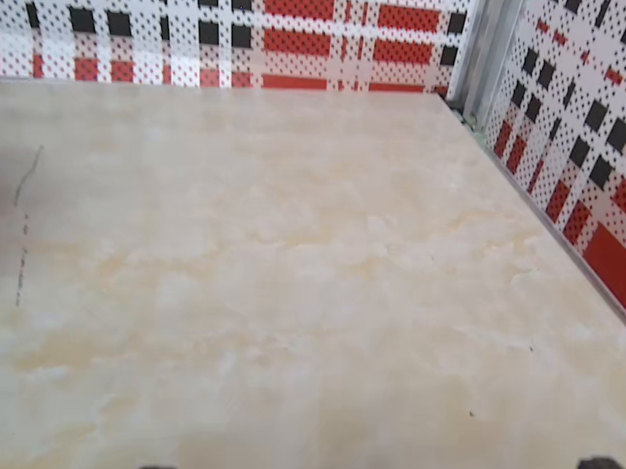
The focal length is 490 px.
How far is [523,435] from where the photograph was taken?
0.237m

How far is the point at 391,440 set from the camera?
0.758ft

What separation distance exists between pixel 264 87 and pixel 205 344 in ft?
1.108

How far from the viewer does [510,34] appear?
1.645 ft

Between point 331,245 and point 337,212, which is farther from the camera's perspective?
point 337,212

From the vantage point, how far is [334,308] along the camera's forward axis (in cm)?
28.9

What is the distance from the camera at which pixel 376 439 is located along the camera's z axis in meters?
0.231

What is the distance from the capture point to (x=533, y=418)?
0.245 meters

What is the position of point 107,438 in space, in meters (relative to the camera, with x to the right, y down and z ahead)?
(-0.086, 0.081, 0.224)

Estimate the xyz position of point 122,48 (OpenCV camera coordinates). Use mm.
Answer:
(-181, -170, 497)

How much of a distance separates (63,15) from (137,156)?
0.189 meters

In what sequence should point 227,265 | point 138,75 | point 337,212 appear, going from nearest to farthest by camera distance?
point 227,265 < point 337,212 < point 138,75

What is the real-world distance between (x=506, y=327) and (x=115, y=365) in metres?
0.216

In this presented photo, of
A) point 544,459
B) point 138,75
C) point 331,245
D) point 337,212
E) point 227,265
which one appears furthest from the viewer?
point 138,75

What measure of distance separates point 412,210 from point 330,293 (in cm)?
11.0

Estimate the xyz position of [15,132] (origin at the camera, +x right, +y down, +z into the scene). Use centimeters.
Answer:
(-21.7, -7.1, 39.0)

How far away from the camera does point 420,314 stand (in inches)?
11.46

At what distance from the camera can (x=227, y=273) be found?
0.990ft

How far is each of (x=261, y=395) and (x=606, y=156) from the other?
0.336 meters

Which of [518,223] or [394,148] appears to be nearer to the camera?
[518,223]

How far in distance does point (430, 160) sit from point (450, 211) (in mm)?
70

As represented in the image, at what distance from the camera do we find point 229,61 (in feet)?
1.691

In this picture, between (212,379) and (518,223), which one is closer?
(212,379)
